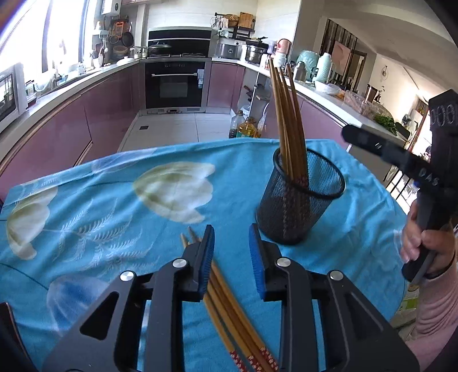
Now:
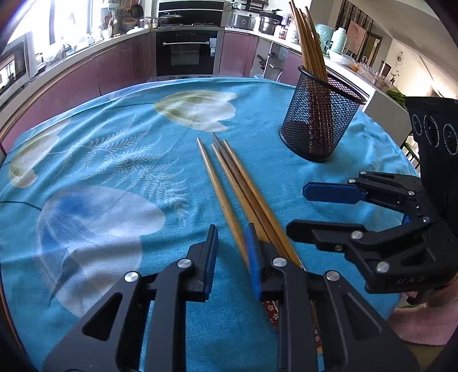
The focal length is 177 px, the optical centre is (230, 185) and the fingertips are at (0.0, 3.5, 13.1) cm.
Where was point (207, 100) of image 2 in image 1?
[185, 177]
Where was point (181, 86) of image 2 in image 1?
[159, 159]
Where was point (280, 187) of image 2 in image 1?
[251, 281]
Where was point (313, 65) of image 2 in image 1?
[292, 153]
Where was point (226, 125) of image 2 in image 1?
[203, 213]
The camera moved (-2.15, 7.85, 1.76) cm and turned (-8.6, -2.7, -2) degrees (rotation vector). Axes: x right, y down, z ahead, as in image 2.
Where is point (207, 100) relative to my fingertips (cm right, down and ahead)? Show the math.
Match in image 1: (185, 177)
Lens distortion: too large to triangulate
Estimated depth ≈ 25.4 cm
Right of the camera ≈ -3.6 cm
Down from the camera ≈ -13.3 cm
Offset = (right, down, depth) − fingertips = (-3.6, -13.3, 25.4) − (0.0, 3.5, 13.1) = (-3.6, -16.8, 12.3) cm
Between the fingers? no
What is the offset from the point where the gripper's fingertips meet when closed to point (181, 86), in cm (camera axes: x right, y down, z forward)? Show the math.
Match in image 1: (159, 159)
Lens distortion: too large to triangulate
Estimated depth ≈ 26.3 cm
Right of the camera ≈ -8.5 cm
Down from the camera ≈ -17.0 cm
Offset = (right, down, depth) − fingertips = (-8.5, -17.0, 26.3) − (0.0, 3.5, 13.1) = (-8.5, -20.5, 13.2) cm
Between the fingers? no
